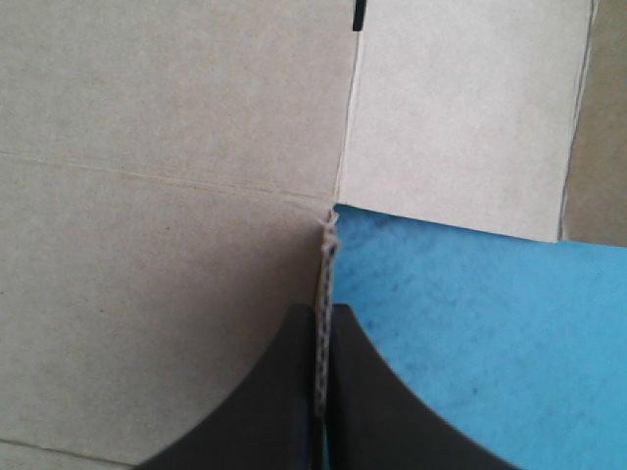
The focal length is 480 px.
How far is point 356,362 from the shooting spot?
3.54 inches

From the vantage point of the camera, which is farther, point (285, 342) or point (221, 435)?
point (285, 342)

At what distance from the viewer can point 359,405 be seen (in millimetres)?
76

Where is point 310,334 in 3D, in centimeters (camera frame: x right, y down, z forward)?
(-0.1, 2.6, 10.2)

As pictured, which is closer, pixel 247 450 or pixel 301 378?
pixel 247 450

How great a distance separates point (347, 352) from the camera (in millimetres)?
94

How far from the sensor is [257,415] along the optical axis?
7.3 cm

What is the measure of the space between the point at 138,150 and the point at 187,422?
92mm

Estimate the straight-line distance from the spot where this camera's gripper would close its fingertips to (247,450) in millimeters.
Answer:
60

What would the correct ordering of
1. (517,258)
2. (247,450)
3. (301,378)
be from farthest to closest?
(517,258) > (301,378) > (247,450)

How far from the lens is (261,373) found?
3.41 inches

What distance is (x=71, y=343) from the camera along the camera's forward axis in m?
0.161

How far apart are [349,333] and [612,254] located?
0.521ft

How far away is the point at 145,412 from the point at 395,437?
0.400ft

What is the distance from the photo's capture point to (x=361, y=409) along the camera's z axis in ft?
0.245

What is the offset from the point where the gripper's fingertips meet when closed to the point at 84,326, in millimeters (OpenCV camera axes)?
(-76, 6, 38)

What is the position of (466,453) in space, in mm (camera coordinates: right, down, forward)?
(20, 31, 63)

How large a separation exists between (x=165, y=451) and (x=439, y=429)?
0.123 feet

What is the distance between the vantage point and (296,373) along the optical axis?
3.40 inches

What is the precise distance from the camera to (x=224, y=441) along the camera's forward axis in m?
0.066

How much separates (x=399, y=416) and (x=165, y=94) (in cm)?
13.0

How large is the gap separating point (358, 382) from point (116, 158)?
117mm

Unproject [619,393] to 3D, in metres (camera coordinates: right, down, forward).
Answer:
(0.130, 0.077, 0.207)

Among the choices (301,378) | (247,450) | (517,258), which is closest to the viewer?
(247,450)

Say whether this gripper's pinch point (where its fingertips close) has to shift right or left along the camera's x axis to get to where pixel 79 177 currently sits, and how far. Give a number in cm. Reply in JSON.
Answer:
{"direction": "left", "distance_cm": 7.8}

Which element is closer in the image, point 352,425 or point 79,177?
point 352,425

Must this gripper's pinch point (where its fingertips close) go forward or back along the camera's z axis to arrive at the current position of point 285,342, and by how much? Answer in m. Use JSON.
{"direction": "back", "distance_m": 0.025}
